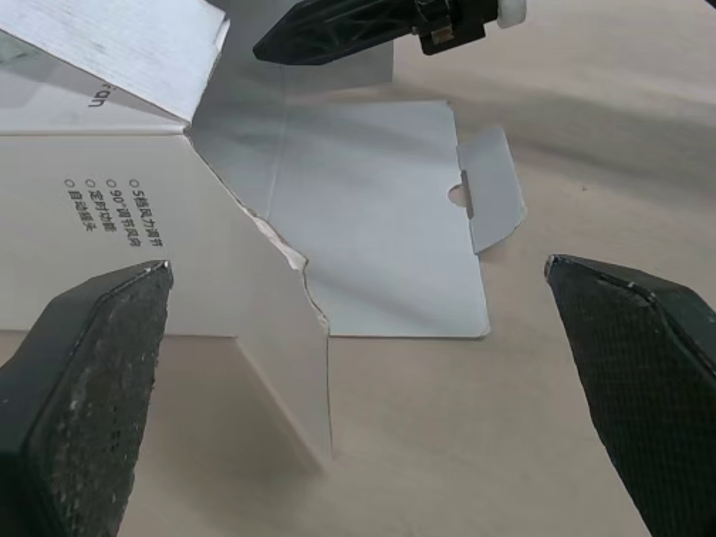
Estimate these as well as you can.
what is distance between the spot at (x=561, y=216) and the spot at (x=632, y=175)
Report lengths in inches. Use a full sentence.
The distance separating the spot at (x=561, y=216) and the spot at (x=632, y=175) is roughly 1.8 inches.
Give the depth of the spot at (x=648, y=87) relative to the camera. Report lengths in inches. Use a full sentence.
The depth of the spot at (x=648, y=87) is 11.8 inches.
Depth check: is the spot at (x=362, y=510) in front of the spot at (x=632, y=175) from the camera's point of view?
yes
